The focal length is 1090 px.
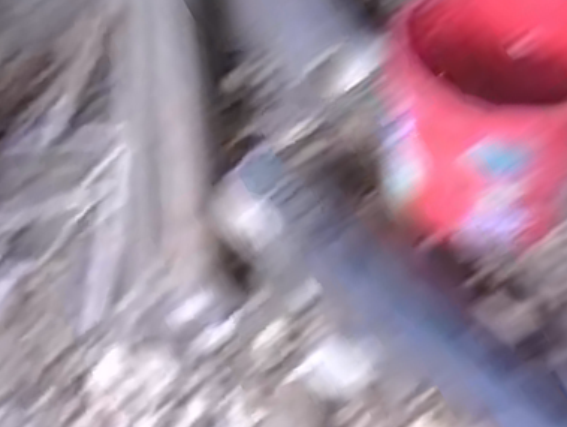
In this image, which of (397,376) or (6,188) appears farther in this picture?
(6,188)

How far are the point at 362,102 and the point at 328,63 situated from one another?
0.040 meters

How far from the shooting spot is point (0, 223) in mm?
815

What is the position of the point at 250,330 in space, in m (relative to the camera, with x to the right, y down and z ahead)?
(-0.022, 0.078, 0.729)

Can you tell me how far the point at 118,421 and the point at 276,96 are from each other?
28.8 centimetres

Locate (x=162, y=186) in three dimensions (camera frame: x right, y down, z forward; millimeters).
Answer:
(-85, -19, 758)

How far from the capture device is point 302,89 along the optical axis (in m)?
0.840

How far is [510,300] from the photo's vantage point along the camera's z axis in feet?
2.337

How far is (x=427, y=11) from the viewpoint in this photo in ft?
2.492

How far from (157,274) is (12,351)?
11.7 cm

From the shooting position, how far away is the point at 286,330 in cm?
71.6

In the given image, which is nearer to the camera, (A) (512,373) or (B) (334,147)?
(A) (512,373)

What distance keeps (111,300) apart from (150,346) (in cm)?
5.2

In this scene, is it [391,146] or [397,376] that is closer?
[397,376]

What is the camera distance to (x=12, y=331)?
74.8 cm

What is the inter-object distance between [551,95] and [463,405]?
22.9 centimetres

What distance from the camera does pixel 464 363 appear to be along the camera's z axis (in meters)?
0.658

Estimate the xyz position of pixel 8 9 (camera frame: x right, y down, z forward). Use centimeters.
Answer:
(-25.3, -18.7, 98.1)

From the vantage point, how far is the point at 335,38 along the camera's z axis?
0.843m

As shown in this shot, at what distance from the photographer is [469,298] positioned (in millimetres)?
723

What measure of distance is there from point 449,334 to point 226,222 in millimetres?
165
